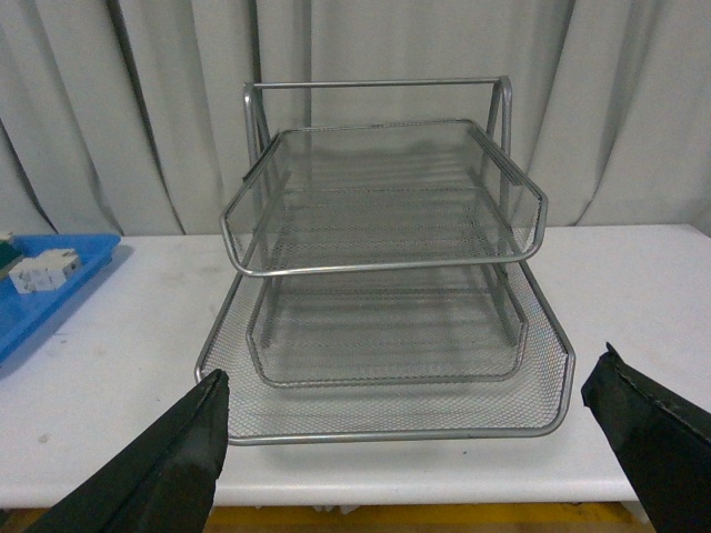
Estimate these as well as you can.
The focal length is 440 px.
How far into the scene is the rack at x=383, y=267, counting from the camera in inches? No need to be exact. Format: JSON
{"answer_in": 13}
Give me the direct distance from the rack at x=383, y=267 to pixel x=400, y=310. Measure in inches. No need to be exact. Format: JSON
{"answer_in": 9}
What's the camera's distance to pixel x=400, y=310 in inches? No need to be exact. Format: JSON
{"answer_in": 22}
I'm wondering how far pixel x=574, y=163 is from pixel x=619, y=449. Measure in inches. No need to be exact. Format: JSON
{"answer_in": 26}
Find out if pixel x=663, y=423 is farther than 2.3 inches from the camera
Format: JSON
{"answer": true}
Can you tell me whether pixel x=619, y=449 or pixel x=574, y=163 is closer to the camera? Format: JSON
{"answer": "pixel x=619, y=449"}
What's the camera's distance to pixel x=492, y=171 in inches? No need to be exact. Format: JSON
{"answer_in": 19}
